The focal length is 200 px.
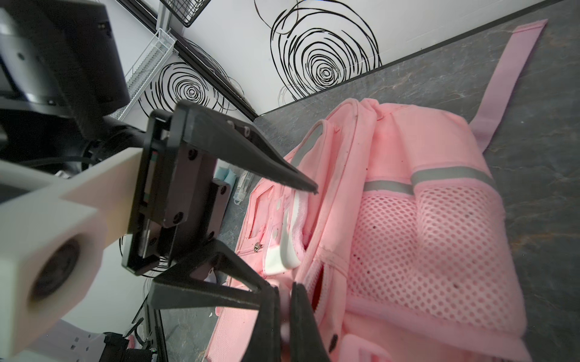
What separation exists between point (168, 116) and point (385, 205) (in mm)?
144

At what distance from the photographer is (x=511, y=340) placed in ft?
0.279

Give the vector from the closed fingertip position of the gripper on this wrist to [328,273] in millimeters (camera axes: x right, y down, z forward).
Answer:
(27, 0, 23)

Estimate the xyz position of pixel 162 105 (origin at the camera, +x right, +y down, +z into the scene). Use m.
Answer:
(-0.437, -0.252, 0.730)

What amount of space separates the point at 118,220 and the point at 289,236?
3.97 inches

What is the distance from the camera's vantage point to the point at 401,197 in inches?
5.33

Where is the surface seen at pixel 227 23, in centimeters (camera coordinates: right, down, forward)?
(-16.4, -42.6, 58.8)

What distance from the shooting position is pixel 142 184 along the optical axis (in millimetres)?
116

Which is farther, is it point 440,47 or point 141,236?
point 440,47

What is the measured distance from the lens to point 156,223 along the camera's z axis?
5.09 inches

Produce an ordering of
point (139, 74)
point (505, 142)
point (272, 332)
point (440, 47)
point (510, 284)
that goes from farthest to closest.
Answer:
1. point (139, 74)
2. point (440, 47)
3. point (505, 142)
4. point (510, 284)
5. point (272, 332)

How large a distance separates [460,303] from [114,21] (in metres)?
0.979

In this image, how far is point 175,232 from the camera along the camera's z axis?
0.139m

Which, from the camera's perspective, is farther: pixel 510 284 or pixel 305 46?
pixel 305 46

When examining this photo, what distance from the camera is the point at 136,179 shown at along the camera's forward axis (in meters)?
0.116

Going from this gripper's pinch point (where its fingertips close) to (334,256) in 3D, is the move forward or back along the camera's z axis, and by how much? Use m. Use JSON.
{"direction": "forward", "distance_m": 0.024}

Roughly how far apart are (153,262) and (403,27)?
51.4 centimetres

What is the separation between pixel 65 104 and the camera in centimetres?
12.2

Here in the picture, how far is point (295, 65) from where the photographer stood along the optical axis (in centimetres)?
59.5

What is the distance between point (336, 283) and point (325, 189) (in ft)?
0.207

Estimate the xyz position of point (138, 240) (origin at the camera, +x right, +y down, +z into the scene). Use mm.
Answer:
(-91, 36, 127)

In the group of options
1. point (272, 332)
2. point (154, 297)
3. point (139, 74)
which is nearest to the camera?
point (272, 332)

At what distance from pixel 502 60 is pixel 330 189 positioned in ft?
1.011

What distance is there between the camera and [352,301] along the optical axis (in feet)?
0.377

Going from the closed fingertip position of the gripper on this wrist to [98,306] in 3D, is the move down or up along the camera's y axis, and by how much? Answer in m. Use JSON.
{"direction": "down", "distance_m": 0.334}

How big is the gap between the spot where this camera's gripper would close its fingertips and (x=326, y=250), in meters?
0.039
